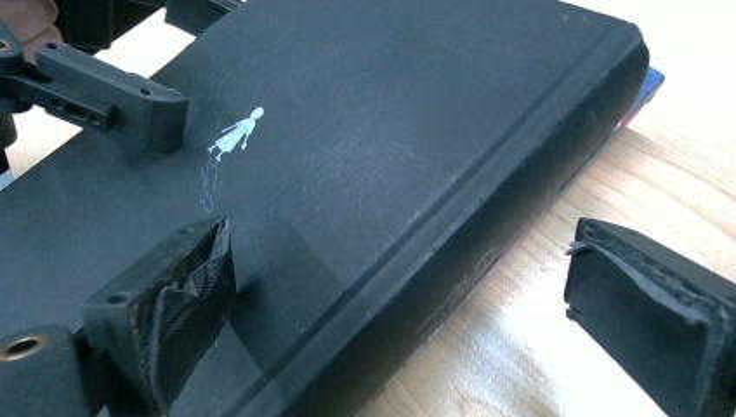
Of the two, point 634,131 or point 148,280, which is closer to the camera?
point 148,280

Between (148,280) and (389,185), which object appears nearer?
(148,280)

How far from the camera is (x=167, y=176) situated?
123 mm

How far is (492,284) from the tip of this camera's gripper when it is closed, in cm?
6.4

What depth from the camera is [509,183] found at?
103 mm

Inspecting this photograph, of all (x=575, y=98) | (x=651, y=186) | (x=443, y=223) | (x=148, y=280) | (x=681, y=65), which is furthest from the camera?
(x=681, y=65)

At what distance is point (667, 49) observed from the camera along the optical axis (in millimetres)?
188

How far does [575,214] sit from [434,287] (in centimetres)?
10.1

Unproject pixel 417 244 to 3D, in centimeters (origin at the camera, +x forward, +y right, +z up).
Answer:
(8.7, 1.2, -0.8)

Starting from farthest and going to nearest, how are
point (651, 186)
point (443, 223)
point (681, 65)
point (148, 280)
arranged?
point (681, 65) > point (651, 186) > point (443, 223) > point (148, 280)

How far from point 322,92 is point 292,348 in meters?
0.081

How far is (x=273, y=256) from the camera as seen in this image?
9.4 centimetres

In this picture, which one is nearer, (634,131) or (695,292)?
(695,292)

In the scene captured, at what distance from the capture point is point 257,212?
102mm

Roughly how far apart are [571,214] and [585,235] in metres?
0.088

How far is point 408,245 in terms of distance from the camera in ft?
0.285

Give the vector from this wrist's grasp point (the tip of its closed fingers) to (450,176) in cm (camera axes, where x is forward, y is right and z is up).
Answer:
(-2.0, 1.2, 1.4)

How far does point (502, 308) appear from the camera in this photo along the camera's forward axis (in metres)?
0.148

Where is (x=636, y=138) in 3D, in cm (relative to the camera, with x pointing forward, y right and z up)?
(16.9, 12.1, 3.2)

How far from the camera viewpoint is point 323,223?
0.095 metres

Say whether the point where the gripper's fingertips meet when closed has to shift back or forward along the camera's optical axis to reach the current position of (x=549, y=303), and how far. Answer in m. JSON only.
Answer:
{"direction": "forward", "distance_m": 0.032}

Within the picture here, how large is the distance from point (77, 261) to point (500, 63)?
13.7cm

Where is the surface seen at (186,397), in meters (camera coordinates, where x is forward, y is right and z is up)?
(0.083, -0.040, -0.042)

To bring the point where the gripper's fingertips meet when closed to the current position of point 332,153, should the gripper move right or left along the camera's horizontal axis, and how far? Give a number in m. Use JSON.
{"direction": "left", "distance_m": 0.018}

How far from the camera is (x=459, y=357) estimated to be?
0.143 metres

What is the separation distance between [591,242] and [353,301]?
0.052 meters

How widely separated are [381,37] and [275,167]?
0.205ft
